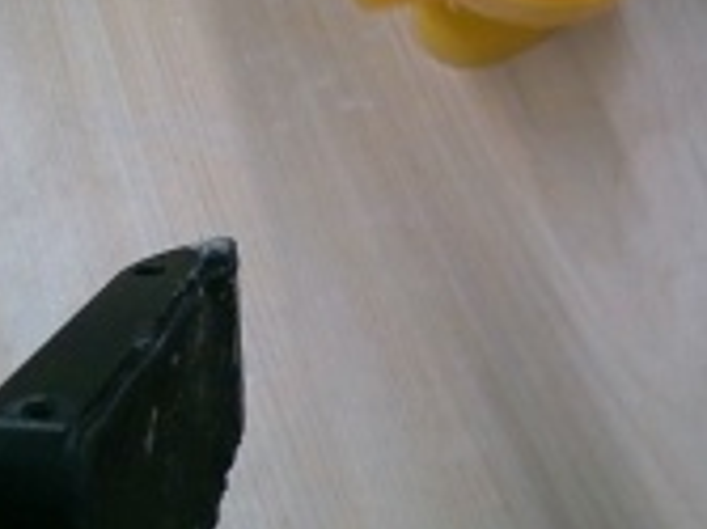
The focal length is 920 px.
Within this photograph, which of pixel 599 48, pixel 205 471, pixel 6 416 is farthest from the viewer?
pixel 599 48

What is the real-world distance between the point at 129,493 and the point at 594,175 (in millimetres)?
149

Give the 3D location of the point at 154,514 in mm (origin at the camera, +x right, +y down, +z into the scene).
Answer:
(-16, 21, 80)

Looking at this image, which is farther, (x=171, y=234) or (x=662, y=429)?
(x=171, y=234)

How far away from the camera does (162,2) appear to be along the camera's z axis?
0.226 metres

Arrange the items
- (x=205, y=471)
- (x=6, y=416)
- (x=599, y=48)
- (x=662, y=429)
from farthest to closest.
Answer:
(x=599, y=48)
(x=662, y=429)
(x=205, y=471)
(x=6, y=416)

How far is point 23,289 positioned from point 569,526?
0.128m

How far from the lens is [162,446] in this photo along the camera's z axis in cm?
8.1

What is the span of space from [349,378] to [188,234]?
4.9 centimetres

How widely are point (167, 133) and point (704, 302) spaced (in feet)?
0.415

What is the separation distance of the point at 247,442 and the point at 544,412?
6.2cm

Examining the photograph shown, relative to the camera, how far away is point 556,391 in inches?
7.51

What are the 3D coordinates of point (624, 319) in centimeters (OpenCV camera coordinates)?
(5.8, 1.2, 19.2)

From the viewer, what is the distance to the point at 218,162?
21.4 cm

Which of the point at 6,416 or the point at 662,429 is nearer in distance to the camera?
the point at 6,416

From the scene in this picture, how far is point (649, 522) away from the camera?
18.2 centimetres

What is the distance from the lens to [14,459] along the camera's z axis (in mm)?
67

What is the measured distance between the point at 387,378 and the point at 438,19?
0.258 feet

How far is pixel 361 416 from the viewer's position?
195mm

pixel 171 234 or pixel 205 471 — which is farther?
pixel 171 234

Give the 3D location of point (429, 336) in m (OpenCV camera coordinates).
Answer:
(0.017, 0.015, 0.197)

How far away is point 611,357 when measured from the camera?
0.625 feet

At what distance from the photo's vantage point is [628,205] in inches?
7.79
